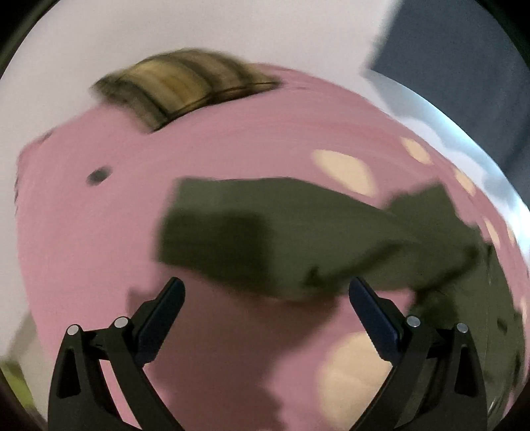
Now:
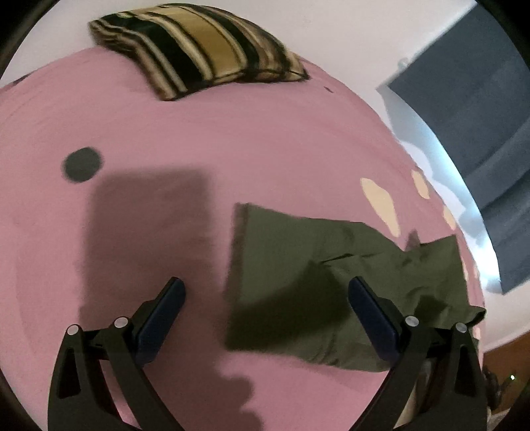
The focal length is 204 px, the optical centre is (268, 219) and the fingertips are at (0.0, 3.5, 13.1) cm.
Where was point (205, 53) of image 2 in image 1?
[175, 90]
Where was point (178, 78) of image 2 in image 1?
[159, 113]
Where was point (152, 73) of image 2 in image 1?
[141, 114]
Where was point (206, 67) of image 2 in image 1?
[178, 100]
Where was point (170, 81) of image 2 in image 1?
[154, 116]
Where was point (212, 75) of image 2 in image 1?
[184, 104]
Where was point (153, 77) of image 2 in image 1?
[142, 116]
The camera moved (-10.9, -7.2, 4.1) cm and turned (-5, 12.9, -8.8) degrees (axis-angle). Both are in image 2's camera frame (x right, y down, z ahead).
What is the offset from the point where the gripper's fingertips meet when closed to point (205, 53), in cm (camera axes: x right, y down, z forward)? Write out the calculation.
Match in image 1: (175, 90)
Lens distortion: too large to triangulate
Depth by eye ~ 18.1 cm
Right of the camera ~ -7.9 cm
Down from the camera ~ -20.7 cm
Offset = (right, down, depth) - fingertips = (-7.9, -20.7, 18.1) - (0.0, 3.5, 13.1) = (-7.9, -24.2, 5.0) cm
Between the fingers? no
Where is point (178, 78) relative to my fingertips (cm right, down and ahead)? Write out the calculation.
Match in image 1: (159, 113)
Lens distortion: too large to triangulate
Depth by eye ~ 17.3 cm
Right of the camera ~ -10.3 cm
Down from the camera ~ -16.0 cm
Offset = (right, down, depth) - fingertips = (-10.3, -16.0, 17.3) - (0.0, 3.5, 13.1) = (-10.3, -19.5, 4.2) cm
Between the fingers? no
